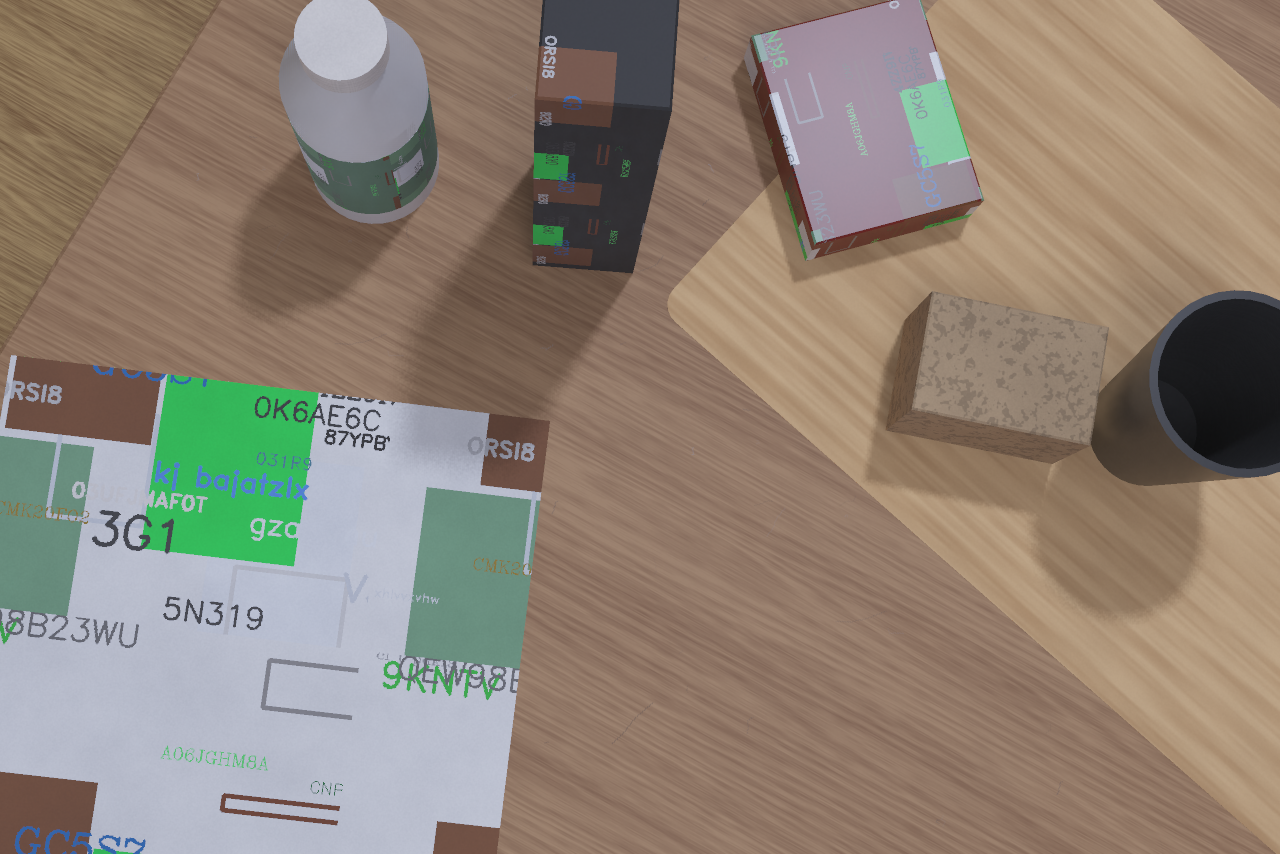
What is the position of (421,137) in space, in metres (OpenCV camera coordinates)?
(-0.079, -0.104, 0.689)

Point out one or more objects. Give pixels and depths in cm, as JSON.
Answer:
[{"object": "cup", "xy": [1197, 397], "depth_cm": 75.3}]

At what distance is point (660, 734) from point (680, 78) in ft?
0.86

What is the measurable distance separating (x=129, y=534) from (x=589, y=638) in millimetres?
181

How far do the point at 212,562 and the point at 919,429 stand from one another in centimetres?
27.7

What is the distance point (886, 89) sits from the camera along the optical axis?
2.458 feet

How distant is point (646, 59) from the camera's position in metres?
0.56

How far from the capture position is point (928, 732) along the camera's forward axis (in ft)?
2.43

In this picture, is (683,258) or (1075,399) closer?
(1075,399)

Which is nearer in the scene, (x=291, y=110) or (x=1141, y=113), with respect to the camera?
(x=291, y=110)

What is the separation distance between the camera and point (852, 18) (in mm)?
753

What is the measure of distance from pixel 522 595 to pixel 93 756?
172 mm

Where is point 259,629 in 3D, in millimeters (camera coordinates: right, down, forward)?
(-145, 77, 731)

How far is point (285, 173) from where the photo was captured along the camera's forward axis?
0.76 m

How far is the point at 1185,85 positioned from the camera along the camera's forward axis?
0.79 metres

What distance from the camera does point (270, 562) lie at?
0.73 meters

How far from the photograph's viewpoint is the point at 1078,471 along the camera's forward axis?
0.76m
